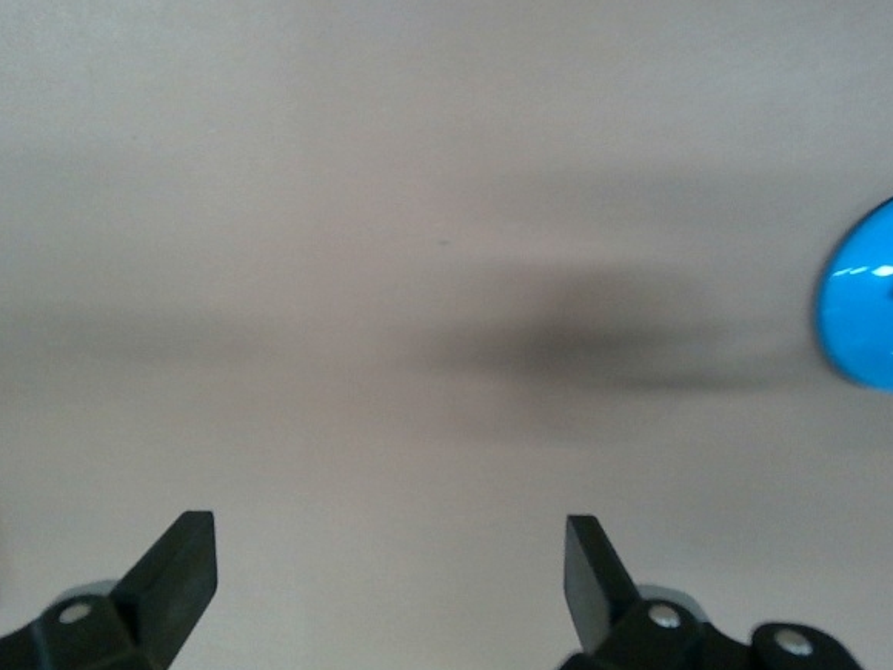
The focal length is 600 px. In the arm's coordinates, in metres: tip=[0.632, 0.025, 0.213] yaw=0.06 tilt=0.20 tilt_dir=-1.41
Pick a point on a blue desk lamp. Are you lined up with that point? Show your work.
Blue desk lamp: at (878, 293)
Going straight down, the gripper lands at: (406, 299)
Gap right in the picture ≈ 0.290 m
Gap up in the picture ≈ 0.003 m
Picture right, in the arm's axes = (cos(yaw), sin(yaw)) = (cos(0.06), sin(0.06)) = (0.998, 0.060)
Picture up, in the arm's axes = (-sin(yaw), cos(yaw)) = (-0.060, 0.998)
Move = gap right × picture right + gap up × picture up = 0.290 × (0.998, 0.060) + 0.003 × (-0.060, 0.998) = (0.289, 0.020) m
New position = tip + move = (0.632, 0.025) + (0.289, 0.020) = (0.921, 0.045) m
Length of the move = √(0.289² + 0.020²) = 0.290 m
Lined up (within 0.02 m)? 0.290 ≥ 0.02, so no
